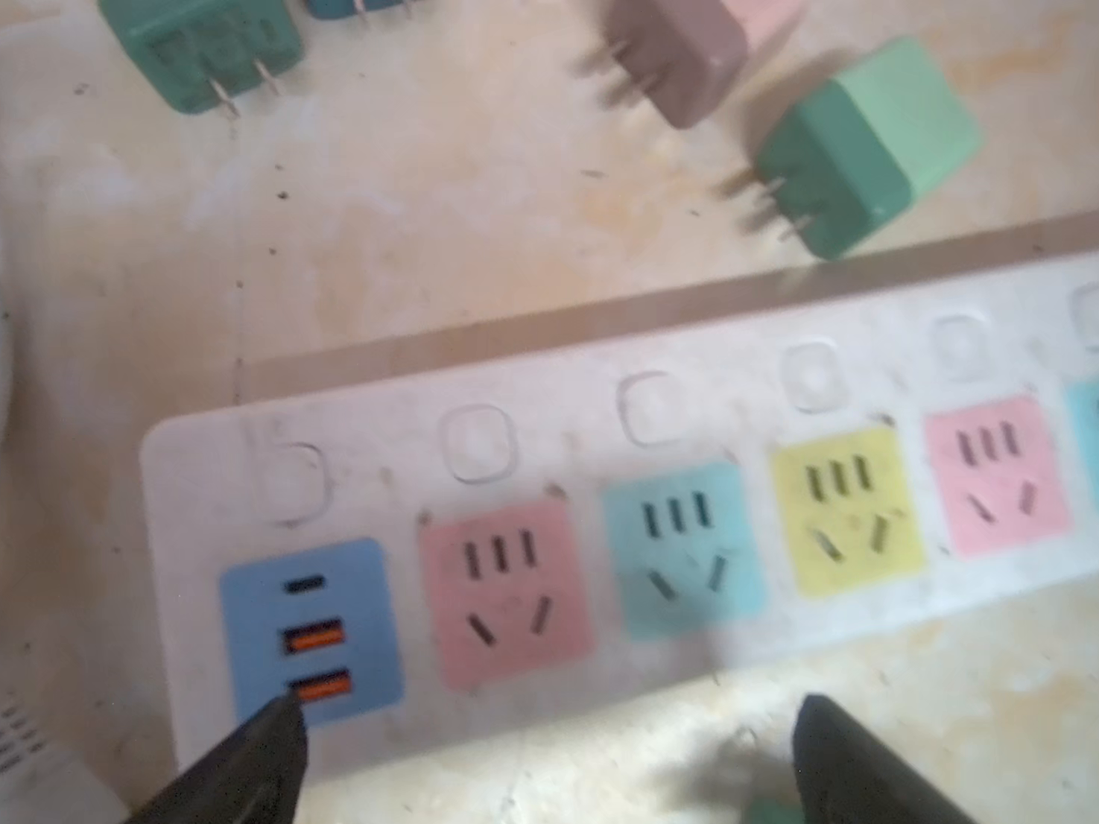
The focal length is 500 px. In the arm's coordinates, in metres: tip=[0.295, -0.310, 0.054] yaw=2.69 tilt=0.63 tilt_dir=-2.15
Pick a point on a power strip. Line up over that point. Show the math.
Power strip: at (485, 547)
Spot straight below the gripper: (537, 702)
Error right in the image: about -0.012 m
Error up in the image: about 0.031 m
Image right, in the arm's axes = (cos(yaw), sin(yaw)) = (cos(2.69), sin(2.69)) = (-0.900, 0.436)
Image up, in the arm's axes = (-sin(yaw), cos(yaw)) = (-0.436, -0.900)
Move = error right * image right + error up * image up = -0.012 * (-0.900, 0.436) + 0.031 * (-0.436, -0.900) = (-0.003, -0.033) m
Target = tip + move = (0.295, -0.310) + (-0.003, -0.033) = (0.292, -0.343) m
Length of the move = sqrt((-0.003)^2 + (-0.033)^2) = 0.033 m
Lined up before the move (within 0.02 m)? 0.033 >= 0.02, so no
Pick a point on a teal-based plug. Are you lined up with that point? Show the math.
Teal-based plug: at (872, 141)
Spot straight below the gripper: (537, 702)
Error right in the image: about 0.092 m
Error up in the image: about 0.131 m
Image right, in the arm's axes = (cos(yaw), sin(yaw)) = (cos(2.69), sin(2.69)) = (-0.900, 0.436)
Image up, in the arm's axes = (-sin(yaw), cos(yaw)) = (-0.436, -0.900)
Move = error right * image right + error up * image up = 0.092 * (-0.900, 0.436) + 0.131 * (-0.436, -0.900) = (-0.140, -0.078) m
Target = tip + move = (0.295, -0.310) + (-0.140, -0.078) = (0.155, -0.388) m
Length of the move = sqrt((-0.140)^2 + (-0.078)^2) = 0.160 m
Lined up (within 0.02 m)? 0.160 >= 0.02, so no
